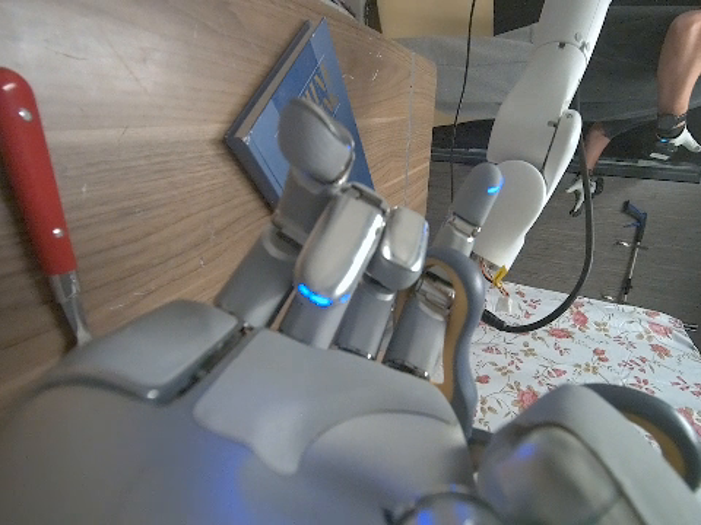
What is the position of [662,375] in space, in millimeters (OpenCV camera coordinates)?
(868, 291, 817)

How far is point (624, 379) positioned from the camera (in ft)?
2.680

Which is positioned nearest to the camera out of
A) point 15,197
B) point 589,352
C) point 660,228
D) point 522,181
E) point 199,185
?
point 15,197

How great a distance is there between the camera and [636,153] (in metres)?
1.581

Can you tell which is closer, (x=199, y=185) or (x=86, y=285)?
(x=86, y=285)

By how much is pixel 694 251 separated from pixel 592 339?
4.099 feet

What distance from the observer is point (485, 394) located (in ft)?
2.648

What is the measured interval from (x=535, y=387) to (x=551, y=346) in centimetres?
19.8

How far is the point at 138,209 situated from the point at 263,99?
5.08 inches

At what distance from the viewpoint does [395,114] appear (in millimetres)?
610

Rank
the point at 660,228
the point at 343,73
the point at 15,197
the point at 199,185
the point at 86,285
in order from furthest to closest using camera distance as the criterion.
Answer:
the point at 660,228
the point at 343,73
the point at 199,185
the point at 86,285
the point at 15,197

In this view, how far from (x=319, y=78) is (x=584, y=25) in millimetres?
289

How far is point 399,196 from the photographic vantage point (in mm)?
715

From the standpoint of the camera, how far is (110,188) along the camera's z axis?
0.207 metres

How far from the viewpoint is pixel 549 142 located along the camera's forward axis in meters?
0.324

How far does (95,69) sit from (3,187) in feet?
0.240

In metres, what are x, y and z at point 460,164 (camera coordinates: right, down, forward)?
(0.657, -0.537, 1.881)

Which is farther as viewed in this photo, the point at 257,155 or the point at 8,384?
the point at 257,155

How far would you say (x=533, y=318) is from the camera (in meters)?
1.056

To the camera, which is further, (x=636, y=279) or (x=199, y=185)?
(x=636, y=279)

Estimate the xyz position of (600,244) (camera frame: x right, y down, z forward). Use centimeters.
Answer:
(144.1, -9.7, 174.1)

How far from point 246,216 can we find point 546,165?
1.006 feet

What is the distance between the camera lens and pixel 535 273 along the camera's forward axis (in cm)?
190.6
